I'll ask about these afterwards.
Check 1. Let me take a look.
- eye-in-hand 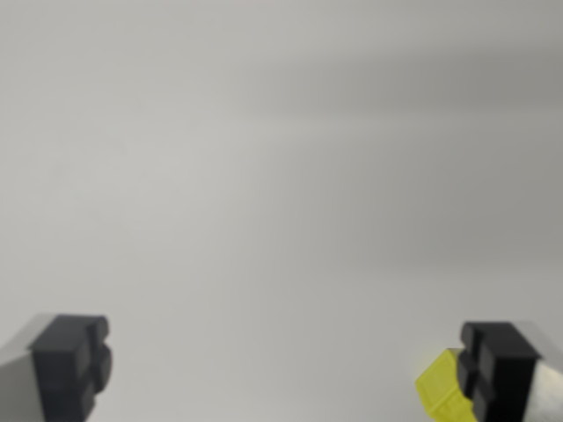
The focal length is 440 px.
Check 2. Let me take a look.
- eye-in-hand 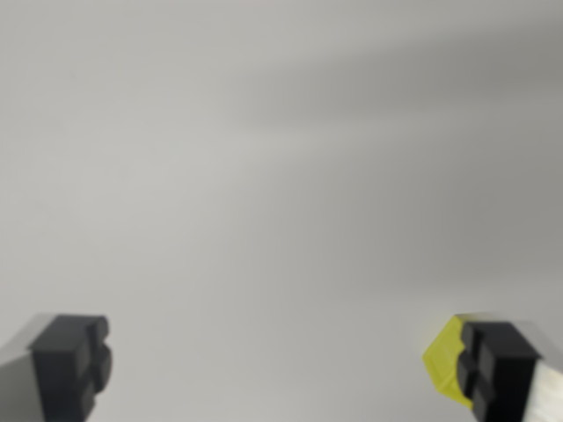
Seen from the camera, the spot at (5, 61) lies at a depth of 38.7 centimeters.
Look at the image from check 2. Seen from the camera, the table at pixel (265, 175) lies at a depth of 40.1 centimeters.
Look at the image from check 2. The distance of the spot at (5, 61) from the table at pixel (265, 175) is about 24.4 centimeters.
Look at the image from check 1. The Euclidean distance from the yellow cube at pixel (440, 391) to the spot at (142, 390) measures 32.5 centimeters.
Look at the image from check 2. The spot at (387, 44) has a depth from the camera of 37.1 centimeters.
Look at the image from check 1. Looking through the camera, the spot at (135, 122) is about 44.4 centimeters away.
